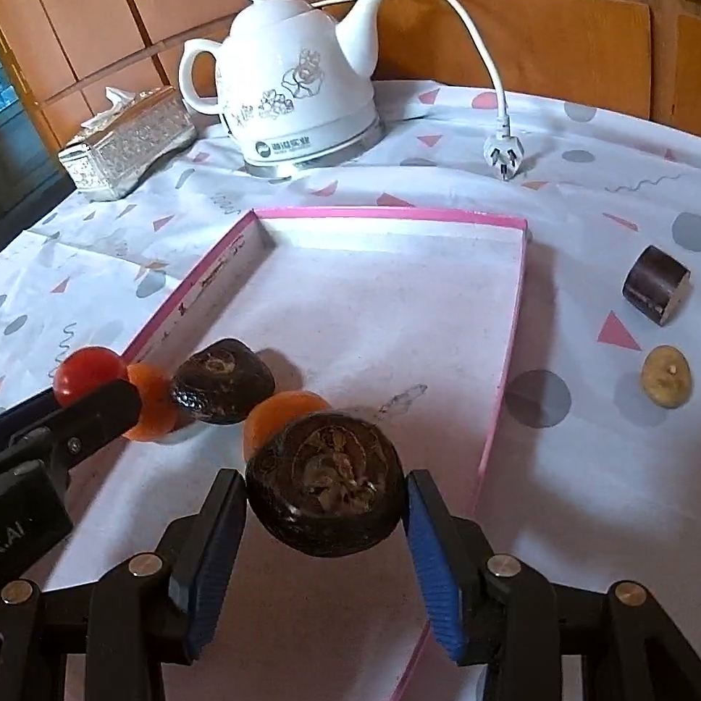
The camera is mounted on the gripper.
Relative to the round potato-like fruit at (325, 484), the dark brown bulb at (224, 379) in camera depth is farther.
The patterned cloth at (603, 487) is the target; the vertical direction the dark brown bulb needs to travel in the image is down.
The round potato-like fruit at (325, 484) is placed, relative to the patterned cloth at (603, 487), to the left in this shot.
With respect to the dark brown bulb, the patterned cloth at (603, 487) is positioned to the right in the frame.
